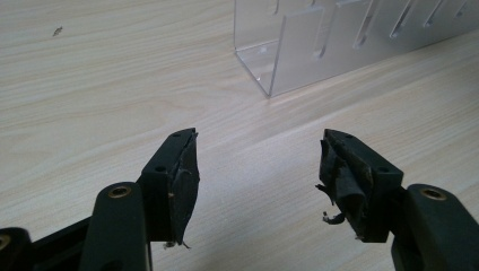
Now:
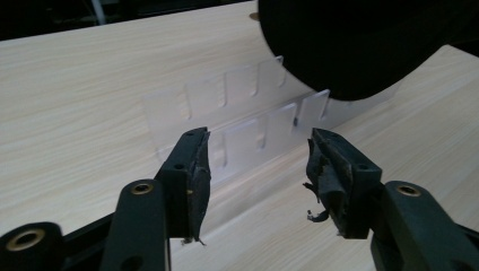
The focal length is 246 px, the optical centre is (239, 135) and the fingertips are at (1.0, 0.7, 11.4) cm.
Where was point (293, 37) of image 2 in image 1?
out of view
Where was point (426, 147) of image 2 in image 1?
out of view
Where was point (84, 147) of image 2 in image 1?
[158, 42]
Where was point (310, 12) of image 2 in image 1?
out of view
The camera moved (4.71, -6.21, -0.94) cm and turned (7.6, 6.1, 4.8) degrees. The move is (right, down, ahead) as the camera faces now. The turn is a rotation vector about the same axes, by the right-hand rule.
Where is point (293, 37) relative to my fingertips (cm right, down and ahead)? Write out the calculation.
Match in image 1: out of view, so can't triangulate
Depth by eye ≈ 23.4 cm
Right of the camera = (x - centre x) * depth / focal length = (293 - 239) * 23.4 / 246 = 5.1 cm
Down from the camera = (y - centre y) * depth / focal length = (37 - 135) * 23.4 / 246 = -9.3 cm
Offset = (right, down, depth) - fingertips = (5.1, -9.3, 23.4) - (1.0, 0.7, 11.4) = (4.1, -10.0, 12.0) cm
Would closing now pinch that exact spot? no
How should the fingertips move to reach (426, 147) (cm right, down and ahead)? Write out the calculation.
Match in image 1: out of view, so can't triangulate
Depth by eye ≈ 27.3 cm
Right of the camera ≈ 21.0 cm
Down from the camera ≈ 1.3 cm
Offset = (right, down, depth) - fingertips = (21.0, 1.3, 27.3) - (1.0, 0.7, 11.4) = (20.0, 0.6, 15.9) cm
Would closing now pinch that exact spot? no
